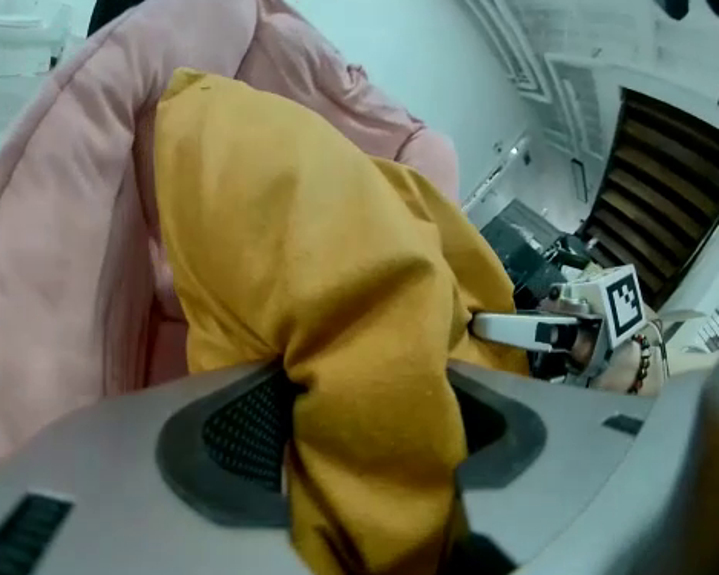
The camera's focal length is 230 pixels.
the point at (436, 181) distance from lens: 0.45 m
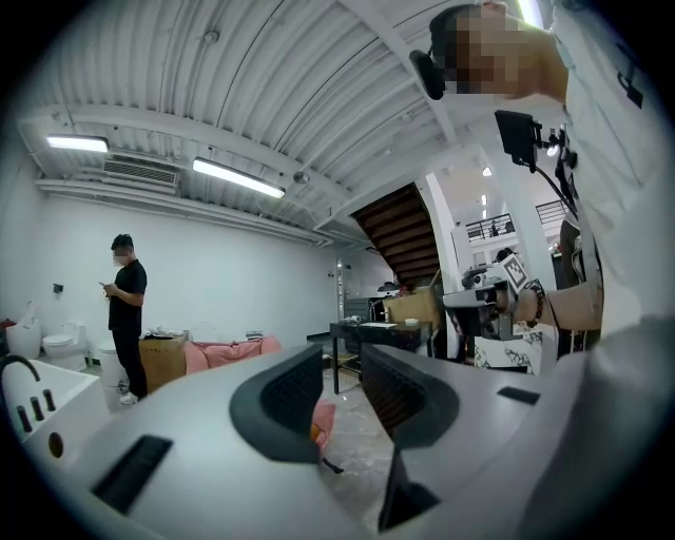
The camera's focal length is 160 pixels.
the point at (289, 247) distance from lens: 3.51 m
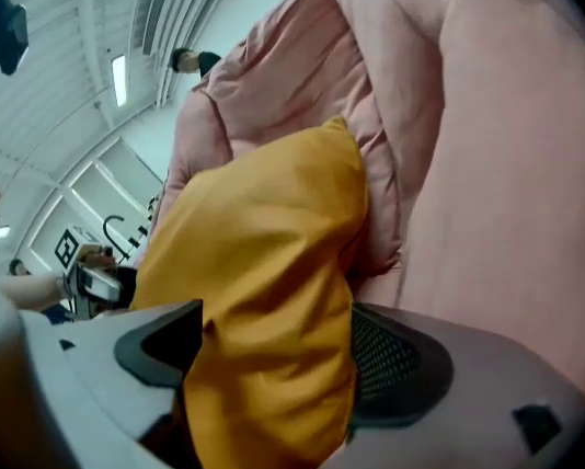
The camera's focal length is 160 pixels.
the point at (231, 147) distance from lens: 0.36 m
